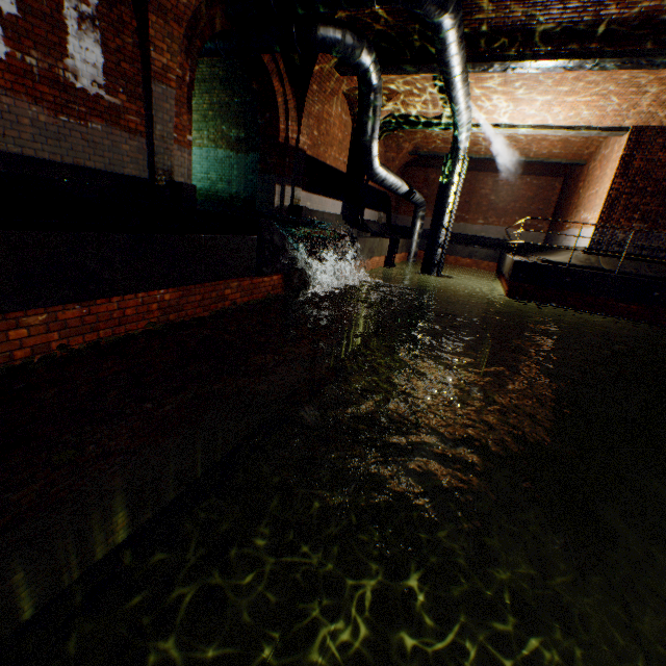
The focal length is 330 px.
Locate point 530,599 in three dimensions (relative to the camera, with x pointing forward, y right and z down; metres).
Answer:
(5.66, 3.35, 4.53)

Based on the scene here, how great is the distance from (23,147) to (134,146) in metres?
1.68

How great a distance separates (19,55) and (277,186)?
6207mm

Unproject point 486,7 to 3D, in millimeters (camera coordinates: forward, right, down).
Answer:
(6484, 2989, -6332)

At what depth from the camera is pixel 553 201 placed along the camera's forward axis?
1980 centimetres

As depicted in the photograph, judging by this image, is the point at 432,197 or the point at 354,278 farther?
the point at 432,197

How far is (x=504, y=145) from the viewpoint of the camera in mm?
15219

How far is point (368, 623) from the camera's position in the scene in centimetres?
514

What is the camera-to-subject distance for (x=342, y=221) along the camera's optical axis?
14.3 metres

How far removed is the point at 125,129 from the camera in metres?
5.58

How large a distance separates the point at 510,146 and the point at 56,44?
16591mm

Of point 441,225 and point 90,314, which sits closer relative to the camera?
point 90,314

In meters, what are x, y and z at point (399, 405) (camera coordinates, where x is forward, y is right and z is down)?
(11.12, 2.21, 2.42)

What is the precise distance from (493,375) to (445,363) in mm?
3066

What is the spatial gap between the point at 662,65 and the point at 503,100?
4457 millimetres

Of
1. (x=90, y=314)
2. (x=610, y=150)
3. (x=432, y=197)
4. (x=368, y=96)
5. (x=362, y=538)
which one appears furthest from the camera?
(x=432, y=197)

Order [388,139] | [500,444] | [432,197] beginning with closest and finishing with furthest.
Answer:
[500,444] < [388,139] < [432,197]

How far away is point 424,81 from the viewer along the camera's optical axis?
10.1 metres

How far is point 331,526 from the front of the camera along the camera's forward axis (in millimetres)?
6387

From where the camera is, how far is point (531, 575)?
20.3ft

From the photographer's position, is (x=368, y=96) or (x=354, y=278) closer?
(x=368, y=96)

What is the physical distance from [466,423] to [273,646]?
8.02 meters

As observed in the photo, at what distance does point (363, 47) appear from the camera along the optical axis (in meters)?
7.00
